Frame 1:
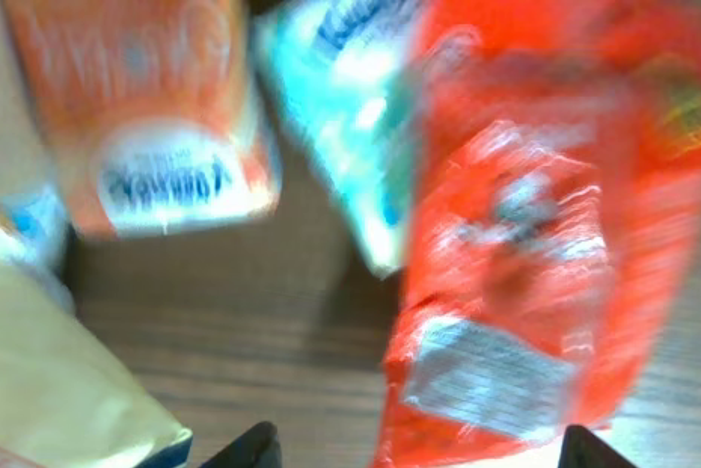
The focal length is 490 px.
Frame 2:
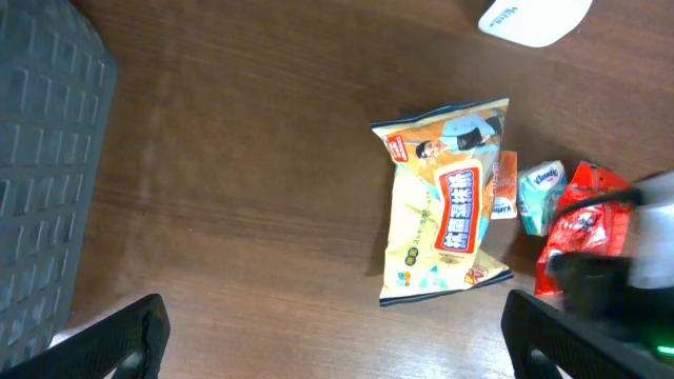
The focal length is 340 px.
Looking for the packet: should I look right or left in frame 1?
left
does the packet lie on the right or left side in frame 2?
right
